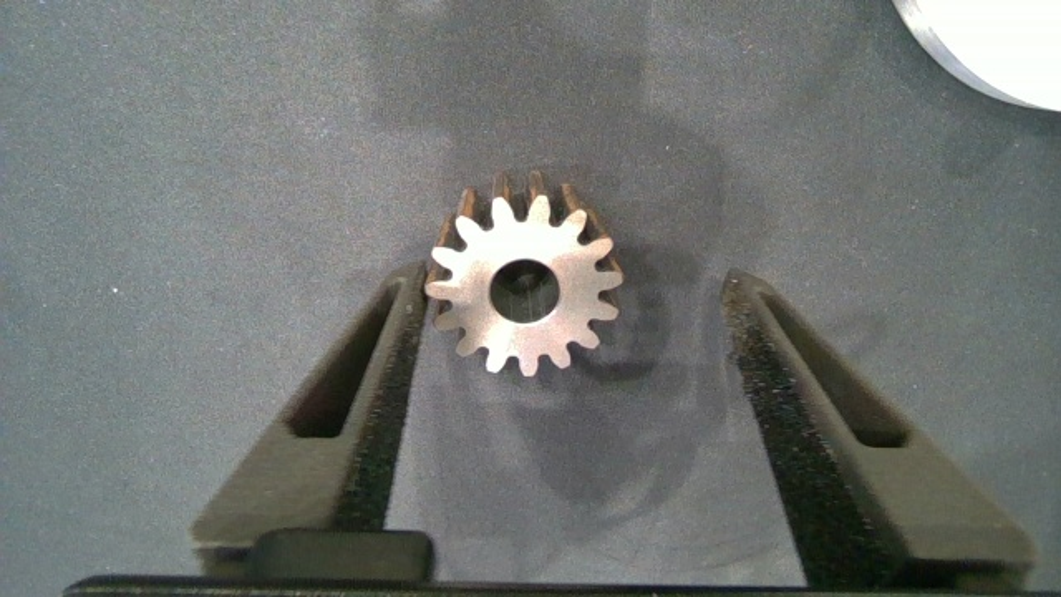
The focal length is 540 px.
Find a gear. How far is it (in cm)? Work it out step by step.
Pixel: (524, 296)
Edge pixels: (445, 227), (593, 319)
Apparent span = √((593 − 445)² + (319 − 227)²) = 174 px
Real span ≈ 3.8 cm
Depth = focal length × real span / apparent span = 540 × 3.8 / 174 = 11.8 cm
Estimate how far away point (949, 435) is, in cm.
17.1
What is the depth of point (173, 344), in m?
0.143
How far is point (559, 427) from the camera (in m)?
0.162
